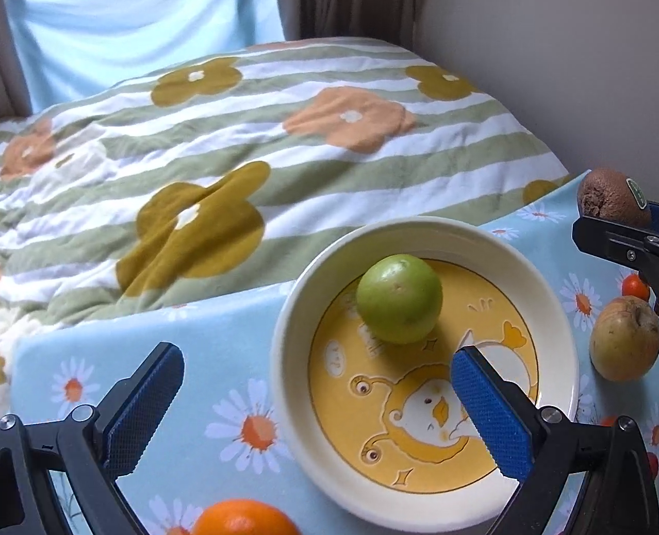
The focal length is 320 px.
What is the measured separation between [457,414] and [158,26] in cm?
140.7

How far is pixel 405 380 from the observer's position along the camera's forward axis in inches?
7.20

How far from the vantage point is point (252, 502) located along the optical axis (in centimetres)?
12.3

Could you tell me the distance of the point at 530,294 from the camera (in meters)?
0.197

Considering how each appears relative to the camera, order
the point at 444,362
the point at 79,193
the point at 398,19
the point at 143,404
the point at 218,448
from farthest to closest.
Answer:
the point at 398,19
the point at 79,193
the point at 444,362
the point at 218,448
the point at 143,404

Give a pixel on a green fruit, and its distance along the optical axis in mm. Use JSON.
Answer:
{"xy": [398, 299], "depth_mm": 164}

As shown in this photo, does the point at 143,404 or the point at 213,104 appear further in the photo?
the point at 213,104

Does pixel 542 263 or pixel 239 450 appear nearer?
pixel 239 450

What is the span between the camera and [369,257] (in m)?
0.212

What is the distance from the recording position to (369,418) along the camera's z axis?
17.0cm

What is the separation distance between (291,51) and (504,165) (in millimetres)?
694

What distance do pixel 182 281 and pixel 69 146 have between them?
23.23 inches

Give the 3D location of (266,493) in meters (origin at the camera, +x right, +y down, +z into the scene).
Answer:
(-0.035, 0.132, 0.148)

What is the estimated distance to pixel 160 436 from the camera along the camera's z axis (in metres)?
0.159

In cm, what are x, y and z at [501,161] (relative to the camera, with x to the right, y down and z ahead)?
(35.8, -21.6, 56.3)

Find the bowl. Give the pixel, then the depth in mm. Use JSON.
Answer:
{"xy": [301, 295], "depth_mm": 180}

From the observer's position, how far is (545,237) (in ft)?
0.852

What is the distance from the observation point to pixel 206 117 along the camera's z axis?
623mm

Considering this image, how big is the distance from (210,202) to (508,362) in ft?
1.470
